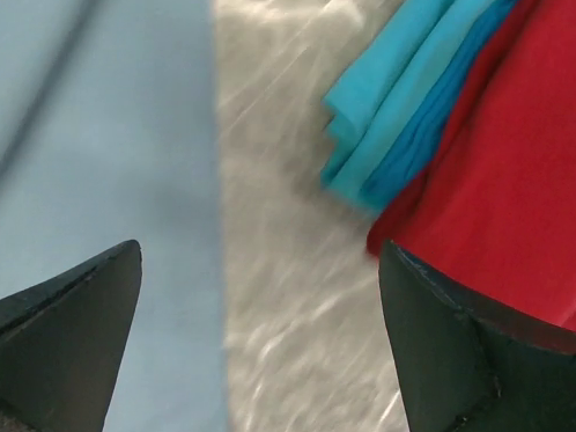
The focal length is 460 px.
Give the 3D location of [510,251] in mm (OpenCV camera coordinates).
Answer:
(114, 18, 237)

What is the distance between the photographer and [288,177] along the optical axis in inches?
9.46

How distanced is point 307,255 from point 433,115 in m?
0.10

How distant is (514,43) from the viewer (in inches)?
7.94

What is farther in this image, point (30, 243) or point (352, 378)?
point (352, 378)

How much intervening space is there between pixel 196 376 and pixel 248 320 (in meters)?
0.04

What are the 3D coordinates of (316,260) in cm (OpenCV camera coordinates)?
(1.7, 2.6, 27.2)

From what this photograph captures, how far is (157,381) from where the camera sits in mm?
257

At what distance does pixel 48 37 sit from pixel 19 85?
0.85 inches

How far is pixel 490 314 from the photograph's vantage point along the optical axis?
88 millimetres

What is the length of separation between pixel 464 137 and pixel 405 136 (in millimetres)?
37

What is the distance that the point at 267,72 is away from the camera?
0.21 meters

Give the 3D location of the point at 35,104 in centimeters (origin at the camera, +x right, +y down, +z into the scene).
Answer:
(-10.0, -4.4, 17.4)

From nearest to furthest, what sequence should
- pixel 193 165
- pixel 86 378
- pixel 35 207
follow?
pixel 86 378 → pixel 35 207 → pixel 193 165

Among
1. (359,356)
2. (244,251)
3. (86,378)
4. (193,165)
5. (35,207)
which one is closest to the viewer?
(86,378)

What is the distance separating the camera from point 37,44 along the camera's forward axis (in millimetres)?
166

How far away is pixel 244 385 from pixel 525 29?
0.25m

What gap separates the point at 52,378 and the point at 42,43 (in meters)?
0.13

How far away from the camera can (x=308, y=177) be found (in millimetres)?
246

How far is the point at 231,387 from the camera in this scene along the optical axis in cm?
28.5

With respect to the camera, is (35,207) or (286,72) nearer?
(35,207)

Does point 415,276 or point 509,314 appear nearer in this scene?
point 509,314

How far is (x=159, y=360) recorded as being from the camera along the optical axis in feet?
0.82
